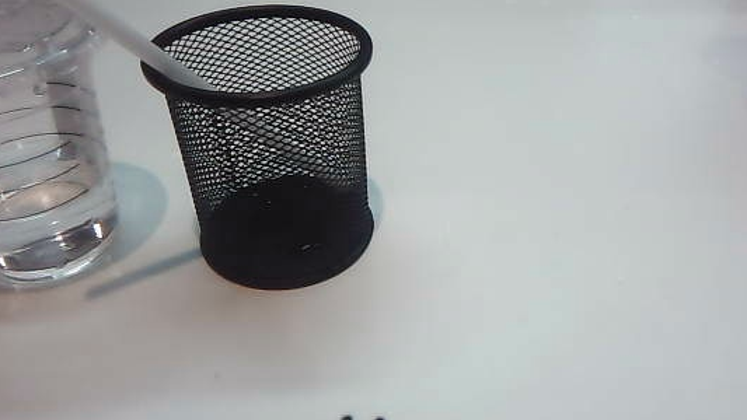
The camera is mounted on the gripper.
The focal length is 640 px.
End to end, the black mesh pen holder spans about 5.0 inches.
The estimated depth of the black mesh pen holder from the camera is 9.9 inches.
